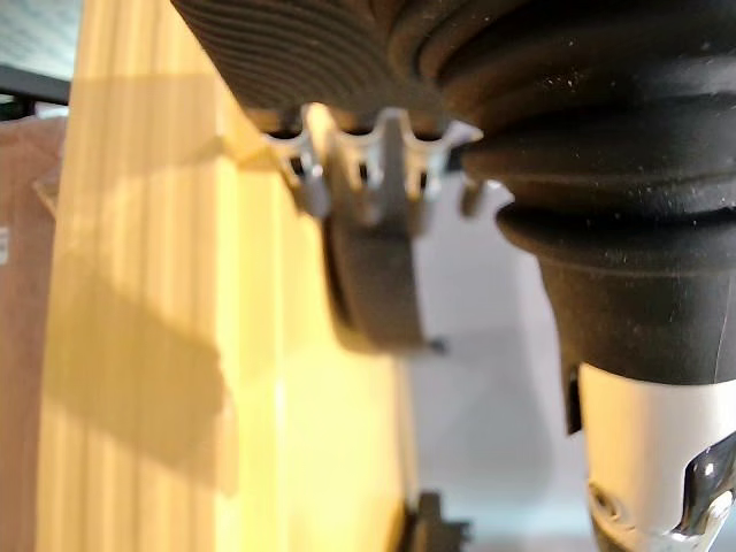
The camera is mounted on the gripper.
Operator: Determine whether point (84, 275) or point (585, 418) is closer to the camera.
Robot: point (585, 418)
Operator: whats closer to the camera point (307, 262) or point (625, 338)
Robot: point (625, 338)
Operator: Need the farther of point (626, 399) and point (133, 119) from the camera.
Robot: point (133, 119)
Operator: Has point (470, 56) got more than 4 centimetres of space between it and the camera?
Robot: Yes
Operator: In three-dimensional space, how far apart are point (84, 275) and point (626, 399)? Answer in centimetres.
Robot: 16.6
